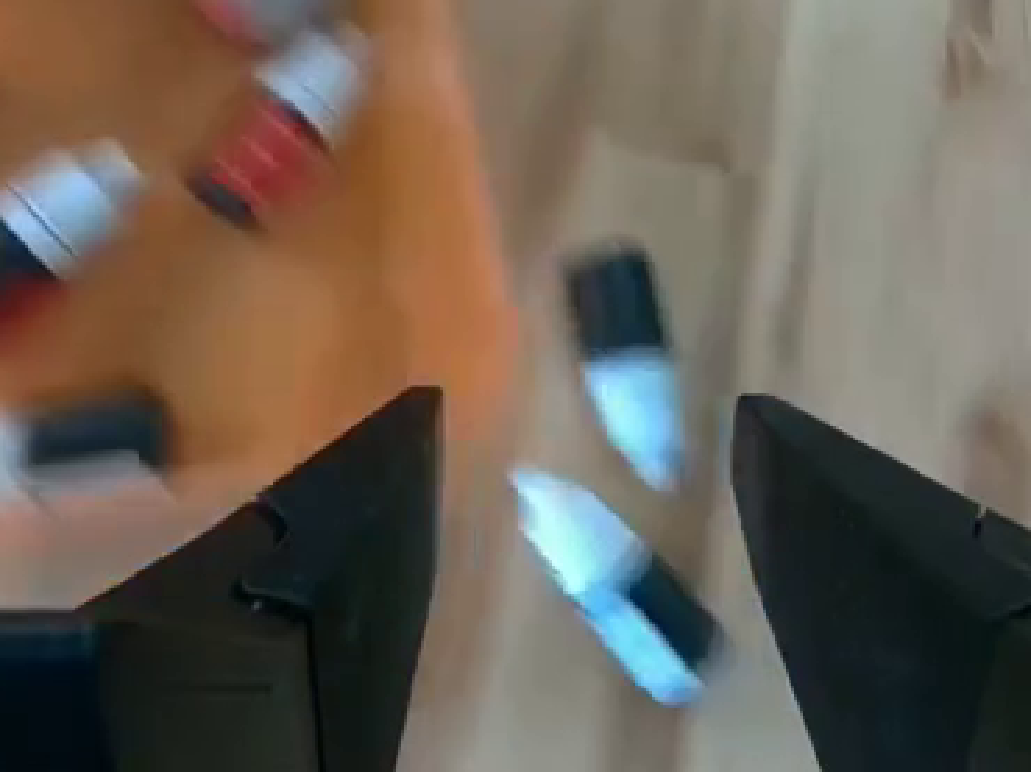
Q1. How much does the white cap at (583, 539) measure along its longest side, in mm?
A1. Somewhere around 30 mm.

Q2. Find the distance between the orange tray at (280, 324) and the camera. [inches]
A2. It's about 7.4 in away.

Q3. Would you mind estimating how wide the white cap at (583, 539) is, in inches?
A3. Close to 0.6 in.

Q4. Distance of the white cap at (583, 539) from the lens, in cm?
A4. Estimated at 17.3 cm.

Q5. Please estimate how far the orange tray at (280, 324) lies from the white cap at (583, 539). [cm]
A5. 7.6 cm or so.

